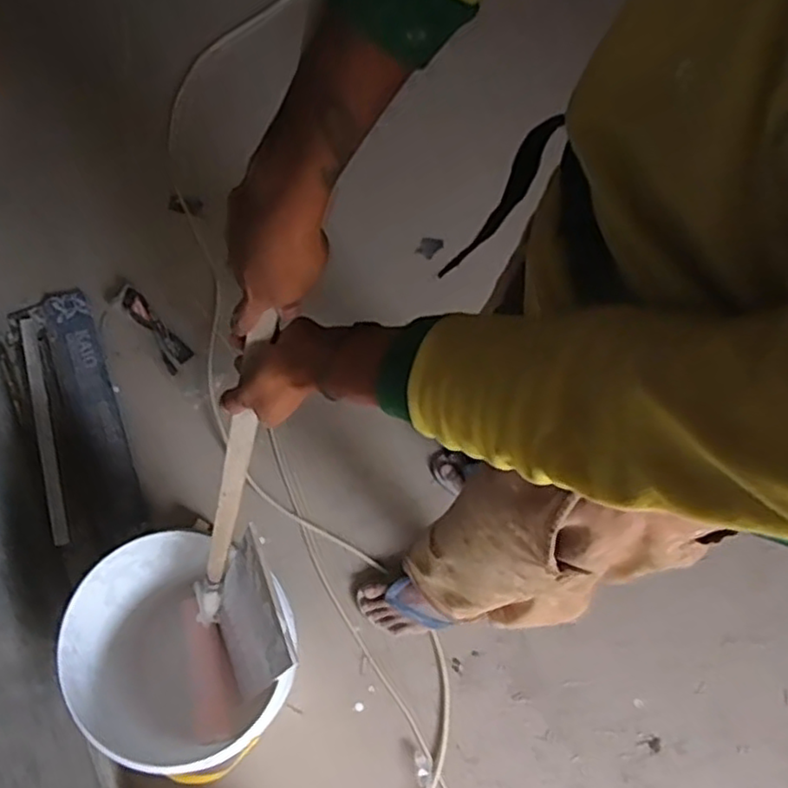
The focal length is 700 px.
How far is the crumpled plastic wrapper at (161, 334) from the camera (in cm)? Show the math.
Edge pixels: (121, 290), (185, 364)
Physical size ≈ 19.9 cm
Apparent size = sqrt((185 - 121)^2 + (364 - 290)^2) = 98 px
Distance = focal length * physical size / apparent size = 700 * 19.9 / 98 = 142.1 cm
